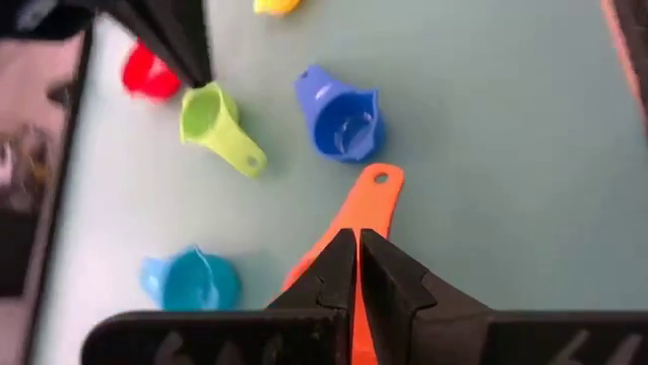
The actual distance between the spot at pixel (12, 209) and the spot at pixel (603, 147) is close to 30.2 in.
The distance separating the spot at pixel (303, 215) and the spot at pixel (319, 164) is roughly 1.8 in.
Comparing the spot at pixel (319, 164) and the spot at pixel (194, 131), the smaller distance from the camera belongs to the spot at pixel (319, 164).
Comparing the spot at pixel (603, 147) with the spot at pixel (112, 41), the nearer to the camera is the spot at pixel (603, 147).
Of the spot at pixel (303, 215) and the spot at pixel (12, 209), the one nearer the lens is the spot at pixel (303, 215).
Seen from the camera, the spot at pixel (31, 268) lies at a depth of 20.7 in.
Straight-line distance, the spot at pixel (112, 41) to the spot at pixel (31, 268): 15.6 in.
